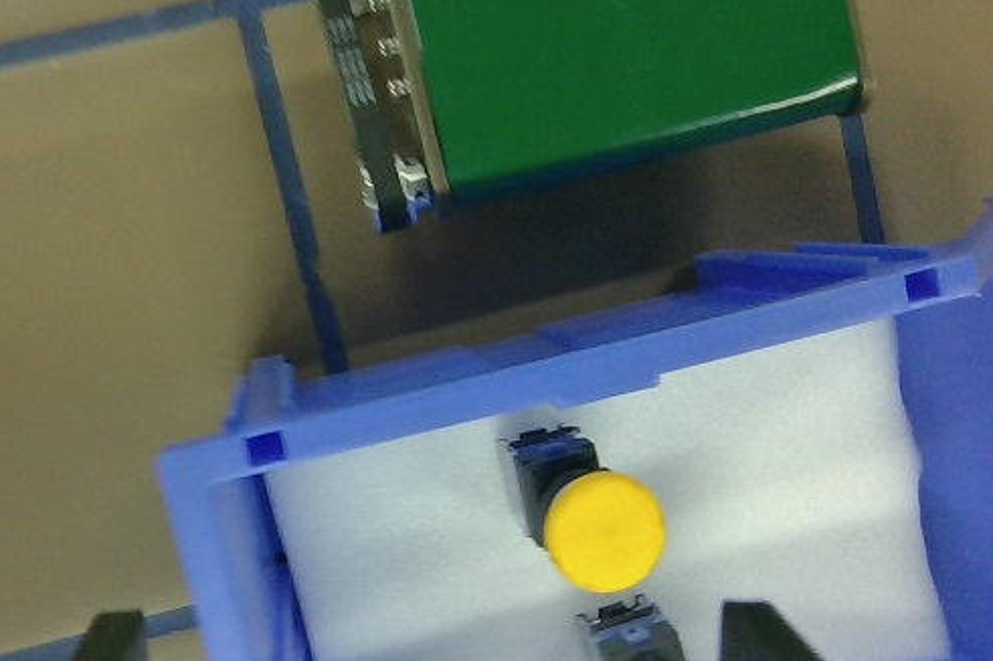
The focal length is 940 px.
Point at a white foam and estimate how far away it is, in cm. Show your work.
Position in the image: (773, 451)
Endpoints: (314, 643), (915, 494)
Size in the image = √((915 − 314)² + (643 − 494)²) = 619 px
Real size ≈ 25.2 cm
Depth = focal length × real size / size in the image = 940 × 25.2 / 619 = 38.3 cm
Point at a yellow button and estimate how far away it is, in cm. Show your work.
Position in the image: (603, 526)
Endpoints: (563, 489), (648, 574)
Size in the image = √((648 − 563)² + (574 − 489)²) = 120 px
Real size ≈ 3.8 cm
Depth = focal length × real size / size in the image = 940 × 3.8 / 120 = 29.8 cm
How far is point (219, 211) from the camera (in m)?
0.383
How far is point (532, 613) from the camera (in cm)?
37.7
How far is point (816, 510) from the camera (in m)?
0.382
